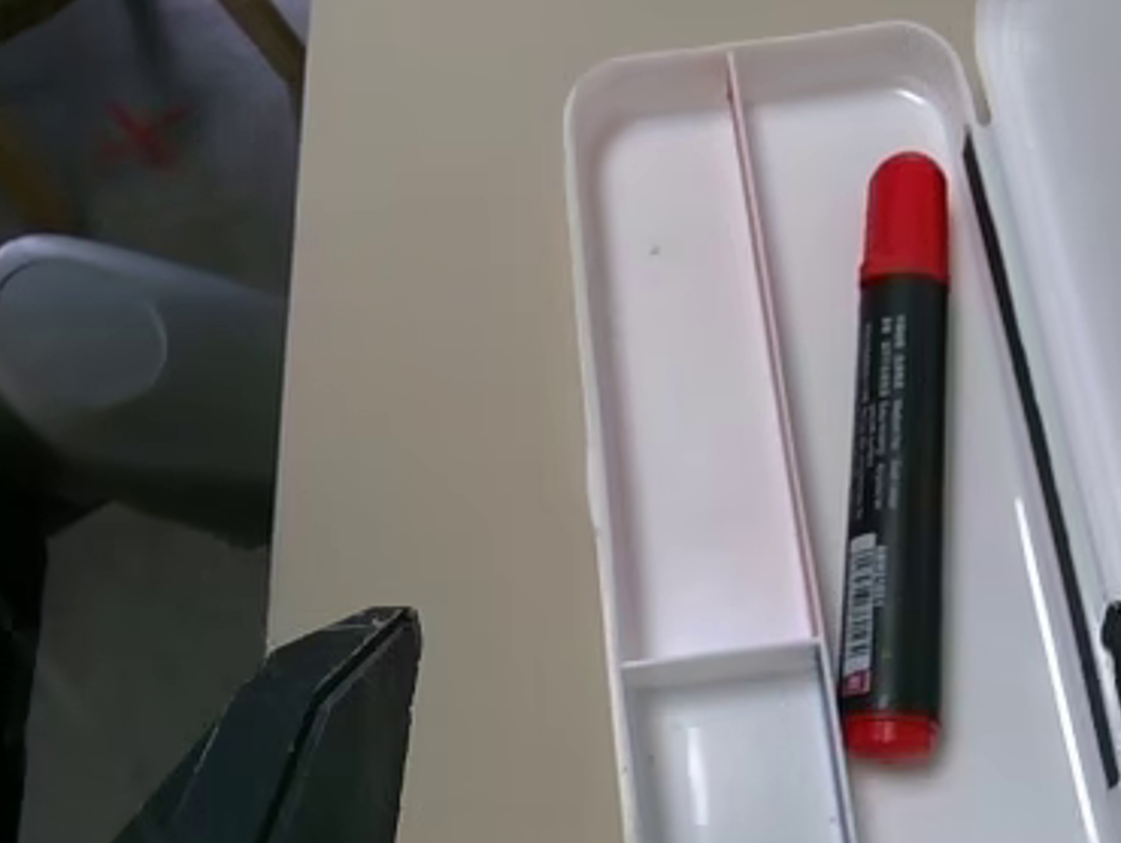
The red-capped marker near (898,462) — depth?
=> About 222 millimetres.
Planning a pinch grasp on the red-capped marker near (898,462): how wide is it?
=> About 17 millimetres.
